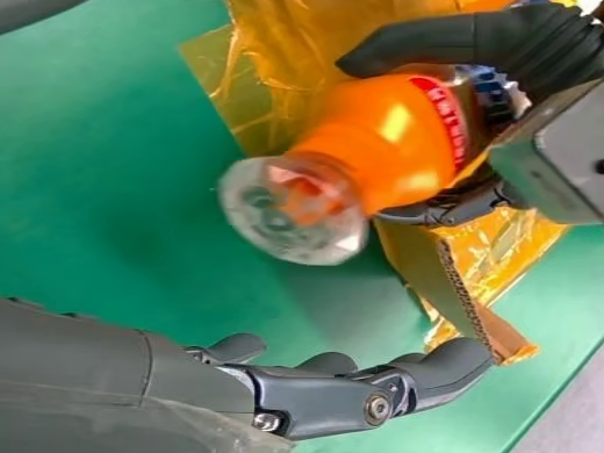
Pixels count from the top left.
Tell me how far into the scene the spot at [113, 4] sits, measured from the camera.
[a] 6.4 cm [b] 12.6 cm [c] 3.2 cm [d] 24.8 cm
d
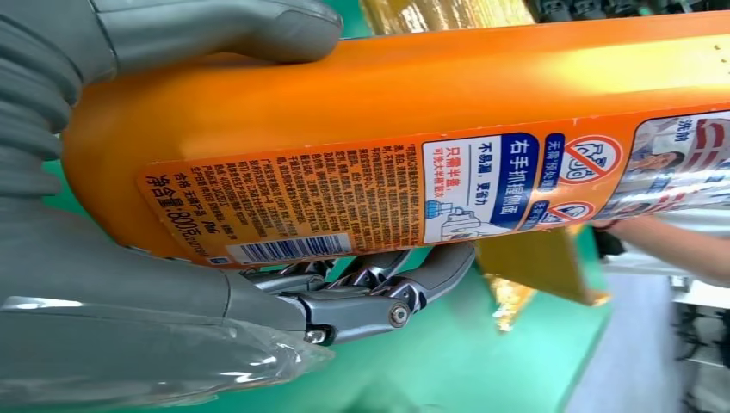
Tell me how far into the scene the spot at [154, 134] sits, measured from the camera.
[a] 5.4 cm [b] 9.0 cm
b
